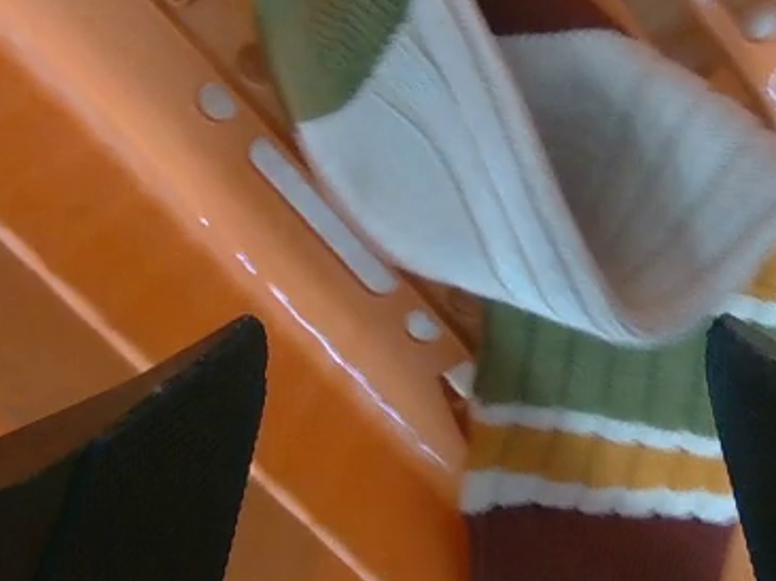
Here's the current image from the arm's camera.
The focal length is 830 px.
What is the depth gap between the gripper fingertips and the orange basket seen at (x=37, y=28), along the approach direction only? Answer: 77 mm more.
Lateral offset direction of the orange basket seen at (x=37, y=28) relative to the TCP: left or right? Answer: My answer: left.
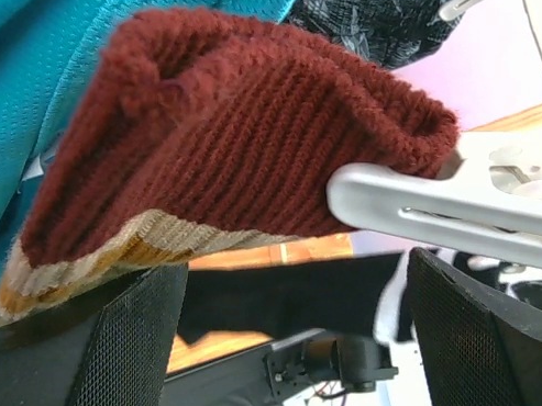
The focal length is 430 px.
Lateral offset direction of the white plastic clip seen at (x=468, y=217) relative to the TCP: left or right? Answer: My answer: right.
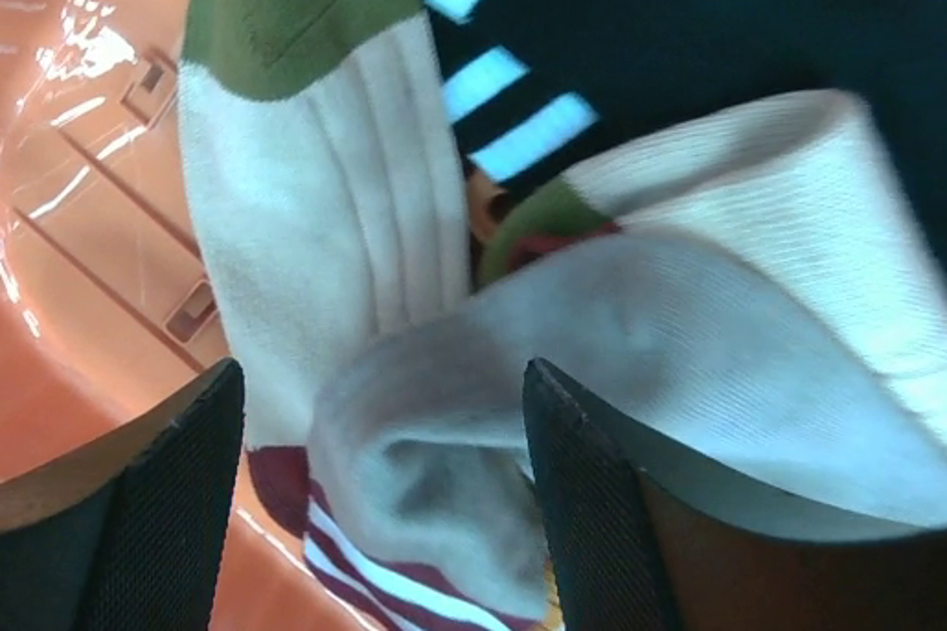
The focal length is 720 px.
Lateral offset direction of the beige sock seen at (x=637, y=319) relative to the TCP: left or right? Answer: My answer: right.
